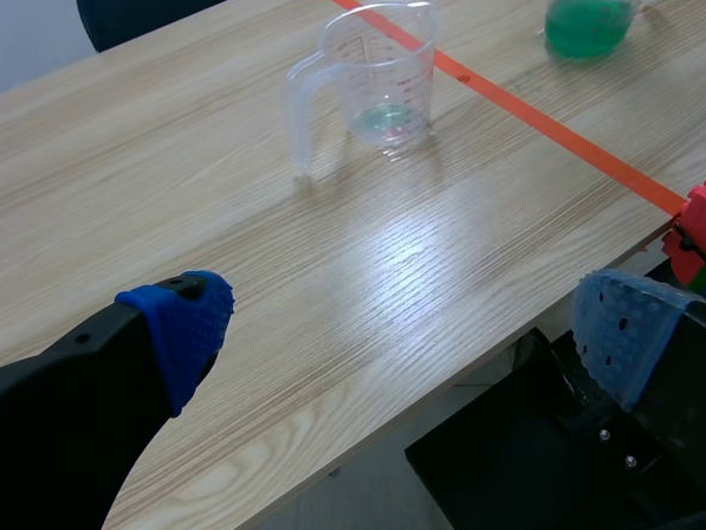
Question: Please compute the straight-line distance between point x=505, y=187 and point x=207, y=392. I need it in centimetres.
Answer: 26.0 cm

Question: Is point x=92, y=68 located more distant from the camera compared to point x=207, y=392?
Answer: yep

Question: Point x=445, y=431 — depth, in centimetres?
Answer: 48.6 cm

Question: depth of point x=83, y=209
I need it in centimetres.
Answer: 41.7 cm

